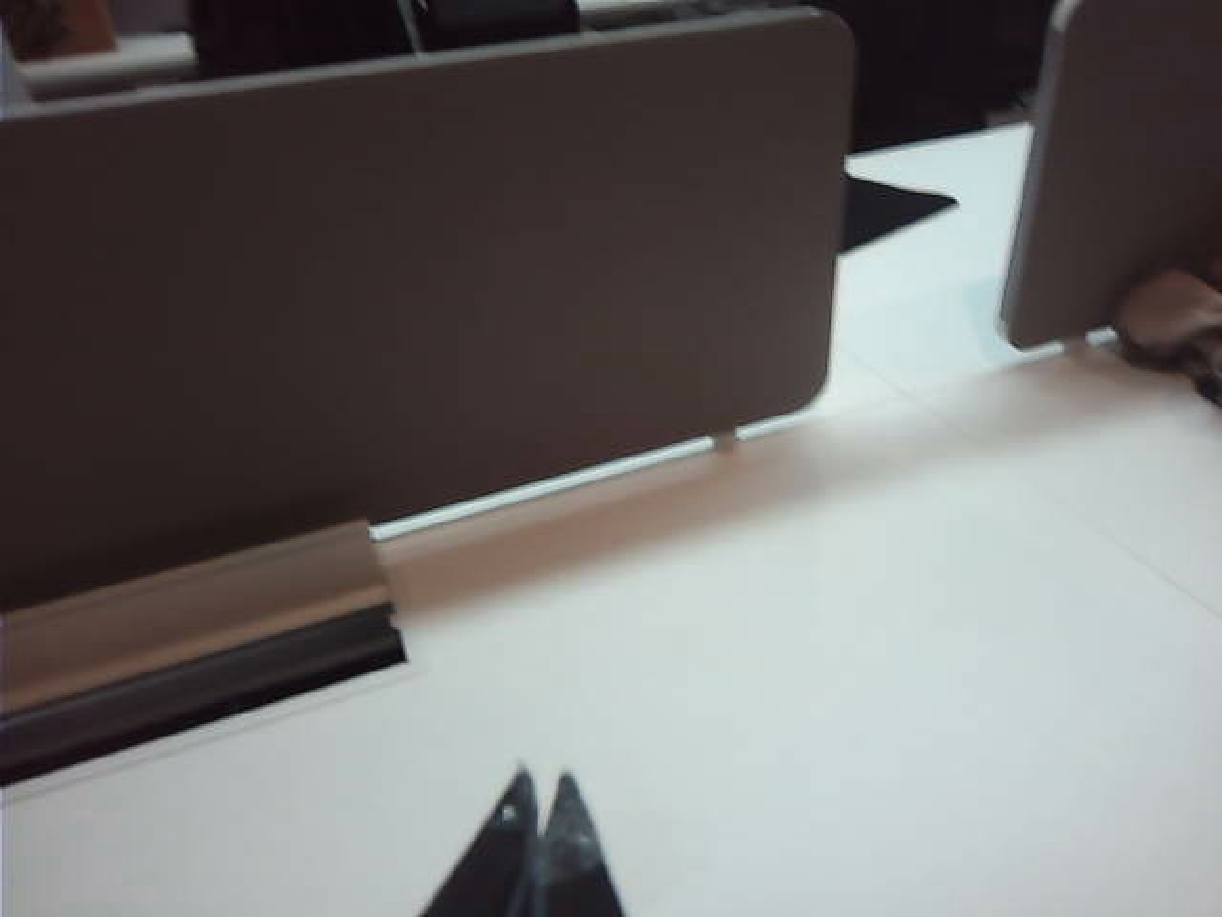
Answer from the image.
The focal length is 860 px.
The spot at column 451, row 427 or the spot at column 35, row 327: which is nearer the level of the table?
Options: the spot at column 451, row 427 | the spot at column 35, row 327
the spot at column 451, row 427
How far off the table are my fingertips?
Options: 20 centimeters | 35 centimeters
35 centimeters
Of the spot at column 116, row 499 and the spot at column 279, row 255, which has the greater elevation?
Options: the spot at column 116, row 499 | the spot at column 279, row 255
the spot at column 279, row 255
